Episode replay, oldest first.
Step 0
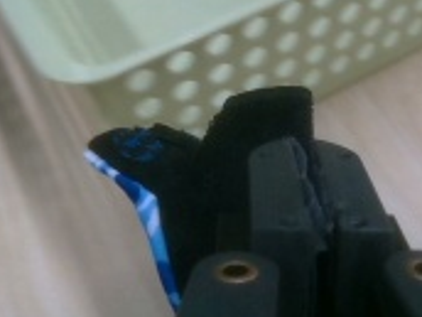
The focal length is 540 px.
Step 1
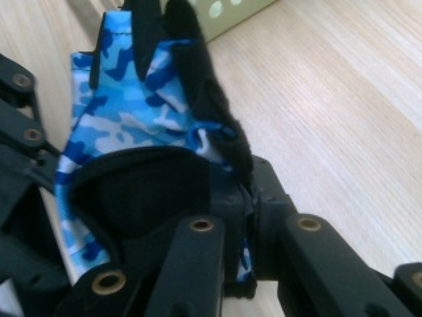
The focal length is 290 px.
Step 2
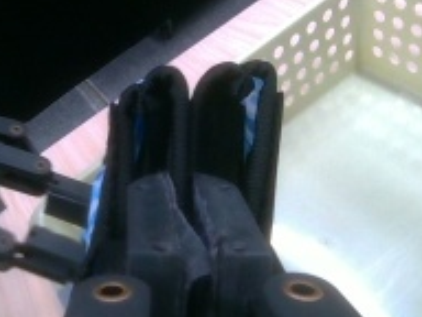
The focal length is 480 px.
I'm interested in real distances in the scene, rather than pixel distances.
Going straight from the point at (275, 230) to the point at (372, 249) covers 6.0 centimetres.
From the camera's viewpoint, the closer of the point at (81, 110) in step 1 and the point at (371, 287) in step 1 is the point at (371, 287) in step 1.
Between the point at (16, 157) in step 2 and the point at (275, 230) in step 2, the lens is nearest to the point at (16, 157) in step 2.
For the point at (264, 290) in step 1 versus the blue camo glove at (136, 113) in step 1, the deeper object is the point at (264, 290) in step 1.
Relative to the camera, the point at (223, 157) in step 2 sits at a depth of 11.3 centimetres.
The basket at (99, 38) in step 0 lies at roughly 28.9 centimetres from the camera.
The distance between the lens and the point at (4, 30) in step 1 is 22.1 centimetres.
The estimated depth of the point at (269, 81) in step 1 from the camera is 16.9 centimetres.
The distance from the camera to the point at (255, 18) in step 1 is 18.7 centimetres.
